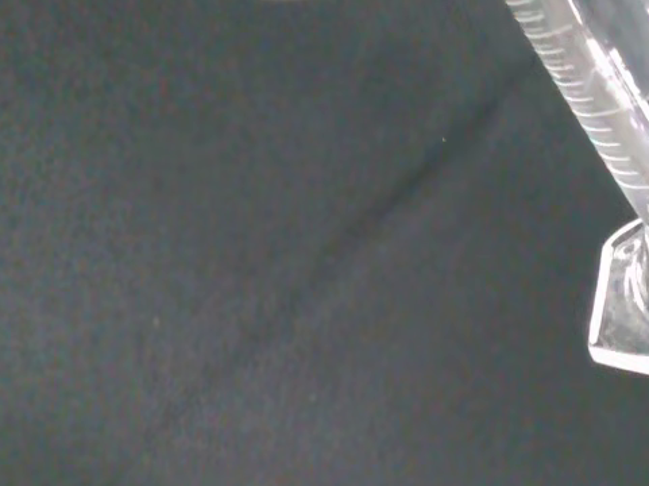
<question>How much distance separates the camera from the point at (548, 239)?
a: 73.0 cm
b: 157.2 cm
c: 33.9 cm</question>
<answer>c</answer>
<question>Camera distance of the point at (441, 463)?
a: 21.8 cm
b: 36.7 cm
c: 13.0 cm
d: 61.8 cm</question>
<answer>b</answer>
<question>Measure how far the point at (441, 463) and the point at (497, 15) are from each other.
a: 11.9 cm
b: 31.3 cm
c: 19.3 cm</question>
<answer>c</answer>
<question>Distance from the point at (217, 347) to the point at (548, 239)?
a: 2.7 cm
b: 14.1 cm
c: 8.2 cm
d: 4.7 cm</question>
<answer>b</answer>
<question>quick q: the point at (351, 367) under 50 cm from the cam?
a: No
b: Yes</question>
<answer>b</answer>
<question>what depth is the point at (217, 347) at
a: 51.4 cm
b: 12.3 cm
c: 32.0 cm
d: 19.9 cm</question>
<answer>c</answer>
